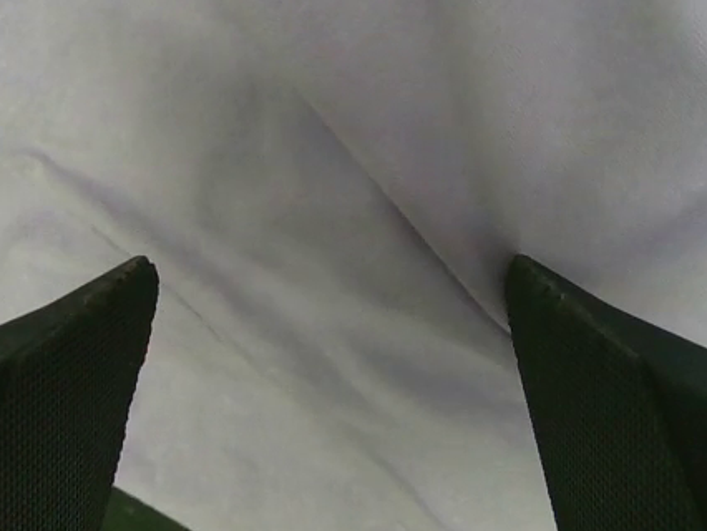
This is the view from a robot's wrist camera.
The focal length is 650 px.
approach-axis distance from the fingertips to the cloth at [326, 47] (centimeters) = 3.1
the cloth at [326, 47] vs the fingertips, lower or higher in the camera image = higher
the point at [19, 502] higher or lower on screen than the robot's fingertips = lower
